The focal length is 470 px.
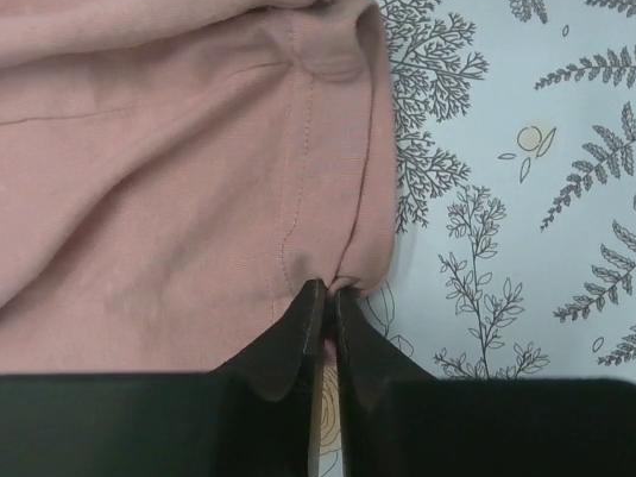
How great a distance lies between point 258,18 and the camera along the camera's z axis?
14.0cm

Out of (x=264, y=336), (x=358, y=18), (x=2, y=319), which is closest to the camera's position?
(x=264, y=336)

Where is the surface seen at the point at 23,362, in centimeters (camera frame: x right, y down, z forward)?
(-10.4, 4.4, 16.6)

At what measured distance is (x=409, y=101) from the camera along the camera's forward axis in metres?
0.146

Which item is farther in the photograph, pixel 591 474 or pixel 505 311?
pixel 505 311

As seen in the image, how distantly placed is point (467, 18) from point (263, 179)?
0.265ft

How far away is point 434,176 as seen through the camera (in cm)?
14.6

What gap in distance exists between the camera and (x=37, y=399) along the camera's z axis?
0.109 ft

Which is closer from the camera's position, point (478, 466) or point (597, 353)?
point (478, 466)

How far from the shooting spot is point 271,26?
0.139 metres

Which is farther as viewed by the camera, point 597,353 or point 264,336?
point 597,353

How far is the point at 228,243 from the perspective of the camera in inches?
6.08

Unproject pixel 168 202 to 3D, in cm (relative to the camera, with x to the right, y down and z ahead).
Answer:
(-4.9, -1.2, 15.4)

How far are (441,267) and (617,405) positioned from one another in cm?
11.8

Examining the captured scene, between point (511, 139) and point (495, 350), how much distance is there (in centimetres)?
6.7

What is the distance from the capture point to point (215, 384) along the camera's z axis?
3.9 cm

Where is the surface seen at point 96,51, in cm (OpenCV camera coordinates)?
(-7.1, -6.0, 15.1)

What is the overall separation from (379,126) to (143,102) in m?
0.078

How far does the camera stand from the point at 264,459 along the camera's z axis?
0.054 m

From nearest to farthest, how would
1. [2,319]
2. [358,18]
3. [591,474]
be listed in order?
[591,474] → [358,18] → [2,319]

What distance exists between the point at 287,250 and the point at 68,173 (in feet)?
0.259

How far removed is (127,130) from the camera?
0.155m

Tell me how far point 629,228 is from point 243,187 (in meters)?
0.121
